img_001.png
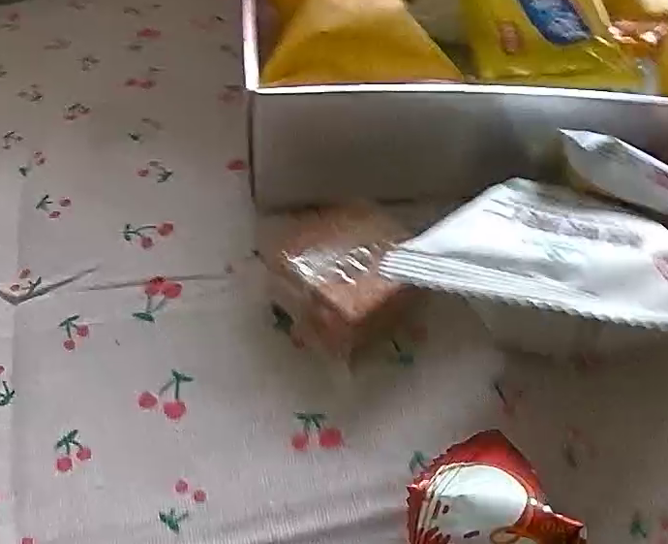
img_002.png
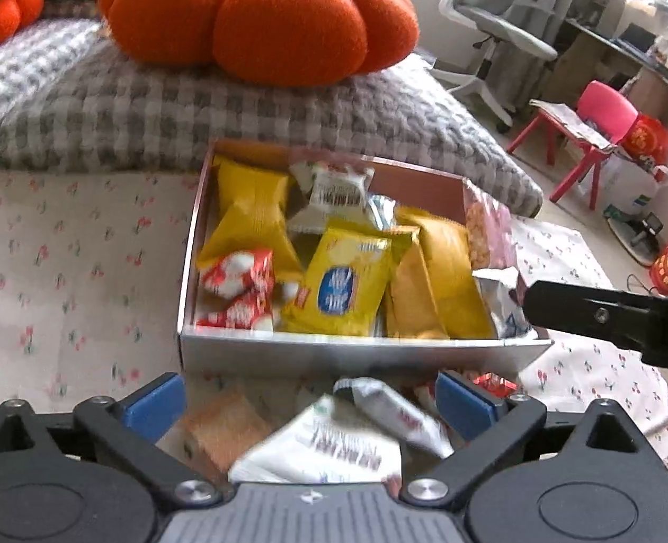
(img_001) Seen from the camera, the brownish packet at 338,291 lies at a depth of 195 millimeters.
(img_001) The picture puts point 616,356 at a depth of 205 millimeters.
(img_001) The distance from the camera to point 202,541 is 167 millimeters.
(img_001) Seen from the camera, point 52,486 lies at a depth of 176 millimeters.
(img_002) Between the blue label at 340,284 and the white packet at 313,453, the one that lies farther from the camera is the blue label.
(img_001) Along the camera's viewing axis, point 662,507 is 171 millimeters out.
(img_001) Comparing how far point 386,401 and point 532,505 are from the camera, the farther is point 386,401.
